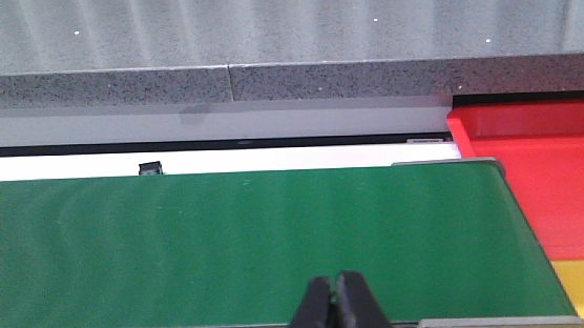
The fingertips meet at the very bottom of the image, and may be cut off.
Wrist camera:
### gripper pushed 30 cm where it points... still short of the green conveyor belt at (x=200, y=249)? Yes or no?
no

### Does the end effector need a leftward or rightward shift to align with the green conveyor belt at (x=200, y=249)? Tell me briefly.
The green conveyor belt at (x=200, y=249)? left.

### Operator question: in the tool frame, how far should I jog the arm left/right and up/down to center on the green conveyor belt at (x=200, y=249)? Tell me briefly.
It's 8.1 cm left and 7.5 cm down.

